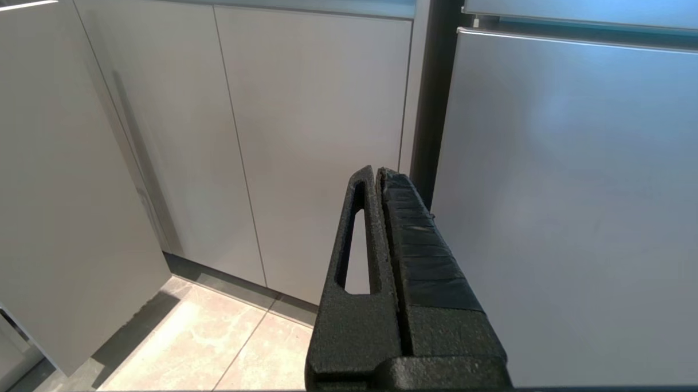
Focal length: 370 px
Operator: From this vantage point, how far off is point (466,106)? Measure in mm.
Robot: It's about 431 mm away.
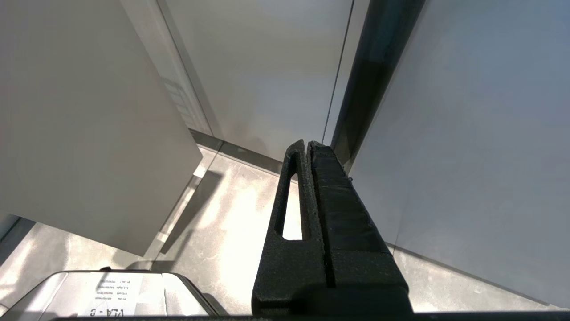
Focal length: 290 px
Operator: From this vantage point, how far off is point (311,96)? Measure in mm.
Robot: It's about 500 mm away.
